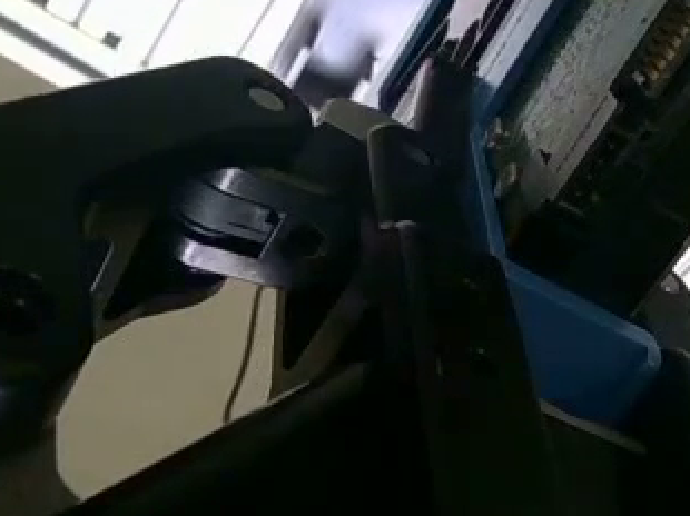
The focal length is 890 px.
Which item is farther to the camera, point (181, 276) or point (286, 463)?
point (181, 276)

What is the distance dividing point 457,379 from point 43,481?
3.5cm

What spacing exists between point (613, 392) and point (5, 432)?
0.236 feet

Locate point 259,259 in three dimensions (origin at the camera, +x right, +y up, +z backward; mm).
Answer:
(-10, 0, -115)

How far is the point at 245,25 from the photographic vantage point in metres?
0.475

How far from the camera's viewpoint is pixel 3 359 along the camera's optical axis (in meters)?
0.071

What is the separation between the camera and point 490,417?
0.079m

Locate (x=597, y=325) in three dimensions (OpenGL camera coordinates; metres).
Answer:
(0.032, -0.009, -0.109)

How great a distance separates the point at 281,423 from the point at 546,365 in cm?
4.2

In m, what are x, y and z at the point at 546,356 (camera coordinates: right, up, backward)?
(0.026, -0.013, -0.111)

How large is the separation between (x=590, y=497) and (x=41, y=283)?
57mm

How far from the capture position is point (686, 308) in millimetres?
125

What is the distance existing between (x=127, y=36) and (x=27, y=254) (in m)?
0.433

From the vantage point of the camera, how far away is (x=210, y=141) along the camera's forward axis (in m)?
0.103

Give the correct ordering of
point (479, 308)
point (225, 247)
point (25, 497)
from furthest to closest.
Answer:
point (225, 247) > point (479, 308) > point (25, 497)

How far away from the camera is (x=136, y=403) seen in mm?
1662

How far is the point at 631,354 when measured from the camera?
110mm

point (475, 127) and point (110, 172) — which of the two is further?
point (475, 127)

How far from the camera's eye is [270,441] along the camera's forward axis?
0.080m

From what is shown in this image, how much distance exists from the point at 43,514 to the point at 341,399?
0.091 feet

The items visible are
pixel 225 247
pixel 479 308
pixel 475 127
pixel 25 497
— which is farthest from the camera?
pixel 475 127

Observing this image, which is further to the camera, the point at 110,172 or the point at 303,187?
the point at 303,187

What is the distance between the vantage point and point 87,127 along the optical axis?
0.096m
